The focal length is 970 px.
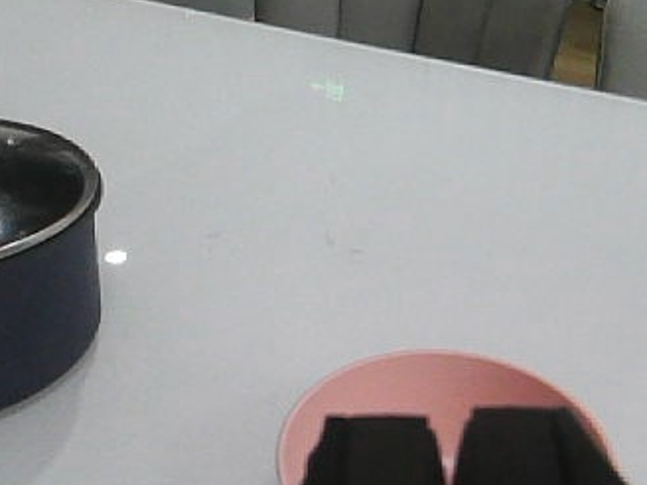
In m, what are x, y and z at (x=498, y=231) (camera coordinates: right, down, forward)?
(0.121, -0.007, 0.666)

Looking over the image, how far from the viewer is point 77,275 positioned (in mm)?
497

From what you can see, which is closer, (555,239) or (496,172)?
(555,239)

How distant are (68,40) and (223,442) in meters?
0.606

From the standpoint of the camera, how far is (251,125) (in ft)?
2.653

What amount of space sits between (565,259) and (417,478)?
1.842 feet

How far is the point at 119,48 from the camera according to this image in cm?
95.4

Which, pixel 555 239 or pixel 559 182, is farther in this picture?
pixel 559 182

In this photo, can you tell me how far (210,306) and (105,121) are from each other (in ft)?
0.940

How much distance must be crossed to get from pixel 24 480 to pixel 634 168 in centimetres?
52.1

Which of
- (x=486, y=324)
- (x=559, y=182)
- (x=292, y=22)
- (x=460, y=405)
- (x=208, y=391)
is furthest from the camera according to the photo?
(x=292, y=22)

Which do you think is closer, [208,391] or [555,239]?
[208,391]

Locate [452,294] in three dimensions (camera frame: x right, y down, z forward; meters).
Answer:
(0.080, 0.032, 0.594)

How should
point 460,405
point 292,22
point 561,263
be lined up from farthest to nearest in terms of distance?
point 292,22 → point 561,263 → point 460,405

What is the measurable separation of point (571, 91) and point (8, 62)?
20.35 inches

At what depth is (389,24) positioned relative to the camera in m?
1.453

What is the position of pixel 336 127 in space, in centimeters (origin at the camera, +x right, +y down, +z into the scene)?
(1.1, -9.7, 81.6)

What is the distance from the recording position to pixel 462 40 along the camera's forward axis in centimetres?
139.7

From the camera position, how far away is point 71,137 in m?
0.772

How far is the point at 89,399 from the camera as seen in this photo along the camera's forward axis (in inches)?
19.70

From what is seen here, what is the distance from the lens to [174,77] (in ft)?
2.932

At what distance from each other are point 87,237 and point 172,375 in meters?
0.083

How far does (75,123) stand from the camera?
798 millimetres
